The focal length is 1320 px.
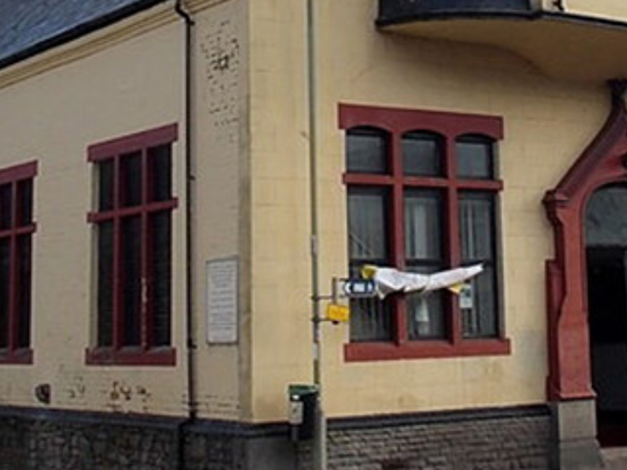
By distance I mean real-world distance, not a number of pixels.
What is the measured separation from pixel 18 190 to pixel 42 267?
61.1 inches

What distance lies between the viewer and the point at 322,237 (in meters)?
16.0

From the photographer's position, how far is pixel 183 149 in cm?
1677

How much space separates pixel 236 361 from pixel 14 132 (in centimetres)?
741

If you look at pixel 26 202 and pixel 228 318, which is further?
pixel 26 202

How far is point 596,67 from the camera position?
61.3 ft

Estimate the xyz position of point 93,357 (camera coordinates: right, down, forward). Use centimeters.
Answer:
(-310, 172, 1855)

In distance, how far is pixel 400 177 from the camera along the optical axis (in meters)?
16.9

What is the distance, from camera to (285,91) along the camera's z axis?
15858 millimetres

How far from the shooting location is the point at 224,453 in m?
15.5

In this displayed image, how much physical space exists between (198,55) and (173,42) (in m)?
0.70

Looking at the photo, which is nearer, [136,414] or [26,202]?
[136,414]

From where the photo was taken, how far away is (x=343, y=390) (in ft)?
52.6

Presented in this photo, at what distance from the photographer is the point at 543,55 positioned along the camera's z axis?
1785cm

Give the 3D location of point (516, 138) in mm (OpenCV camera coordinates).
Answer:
(2761, -1332, 18115)

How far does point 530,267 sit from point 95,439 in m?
6.37

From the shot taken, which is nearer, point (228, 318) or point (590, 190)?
point (228, 318)

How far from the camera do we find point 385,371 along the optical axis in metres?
16.4

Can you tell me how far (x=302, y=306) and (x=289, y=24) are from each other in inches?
135

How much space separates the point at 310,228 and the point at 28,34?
27.4ft

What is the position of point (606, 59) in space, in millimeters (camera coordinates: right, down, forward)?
(4057, -2441, 18404)
